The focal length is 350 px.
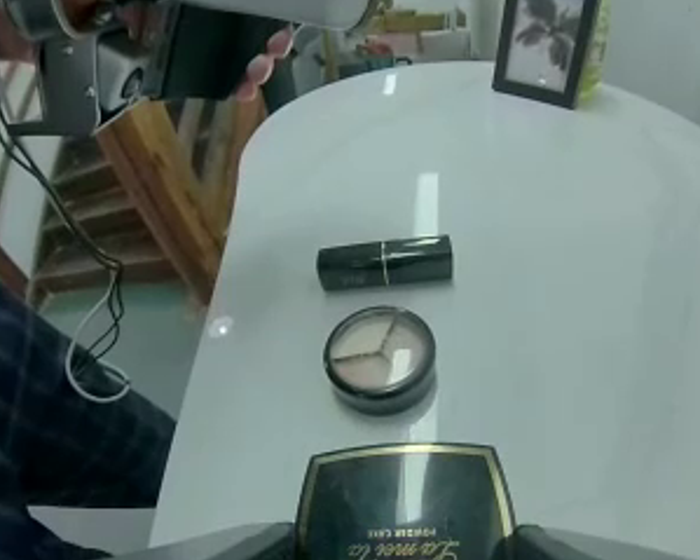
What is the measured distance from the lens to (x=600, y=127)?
1.101 ft

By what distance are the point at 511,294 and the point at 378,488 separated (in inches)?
5.26

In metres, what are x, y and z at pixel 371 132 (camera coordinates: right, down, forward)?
(0.020, -0.161, 0.385)

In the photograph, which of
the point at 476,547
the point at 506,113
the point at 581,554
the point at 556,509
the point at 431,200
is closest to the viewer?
the point at 581,554

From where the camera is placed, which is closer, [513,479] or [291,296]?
[513,479]

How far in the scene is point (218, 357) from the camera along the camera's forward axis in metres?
0.19

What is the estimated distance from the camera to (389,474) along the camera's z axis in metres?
0.09

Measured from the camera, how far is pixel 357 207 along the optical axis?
0.899ft

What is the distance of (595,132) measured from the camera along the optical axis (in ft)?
1.07

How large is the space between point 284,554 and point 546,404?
121 mm

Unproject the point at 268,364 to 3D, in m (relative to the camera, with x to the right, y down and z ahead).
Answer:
(-0.043, 0.042, 0.180)

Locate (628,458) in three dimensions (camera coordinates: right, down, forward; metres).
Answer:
(0.114, 0.069, 0.106)

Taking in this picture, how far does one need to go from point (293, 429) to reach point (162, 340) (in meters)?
1.41

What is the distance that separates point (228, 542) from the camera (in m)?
0.07

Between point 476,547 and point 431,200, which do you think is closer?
point 476,547

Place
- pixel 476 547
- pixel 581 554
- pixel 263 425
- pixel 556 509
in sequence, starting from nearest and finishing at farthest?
pixel 581 554, pixel 476 547, pixel 556 509, pixel 263 425

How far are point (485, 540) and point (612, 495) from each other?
0.07 metres

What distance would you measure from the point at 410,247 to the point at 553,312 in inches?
3.34

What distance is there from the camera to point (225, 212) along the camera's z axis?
1.46 m

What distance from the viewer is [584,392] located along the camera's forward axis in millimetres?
132

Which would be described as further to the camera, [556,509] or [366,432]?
[366,432]

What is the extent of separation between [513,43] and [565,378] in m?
0.45

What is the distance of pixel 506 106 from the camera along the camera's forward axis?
0.40 metres
